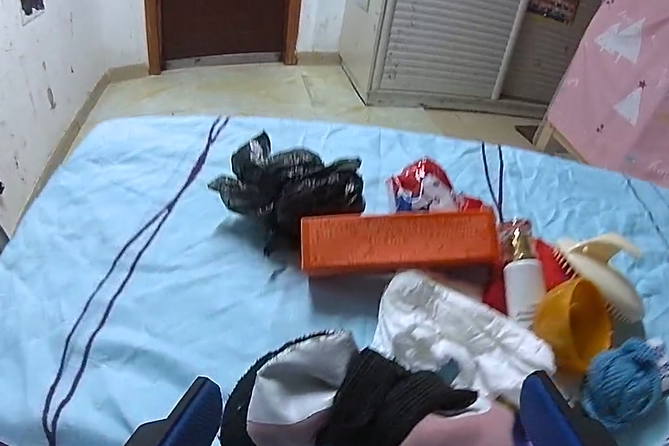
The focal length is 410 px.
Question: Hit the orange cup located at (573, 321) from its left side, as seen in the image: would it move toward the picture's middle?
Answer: No.

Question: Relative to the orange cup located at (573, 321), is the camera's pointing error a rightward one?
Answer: No.

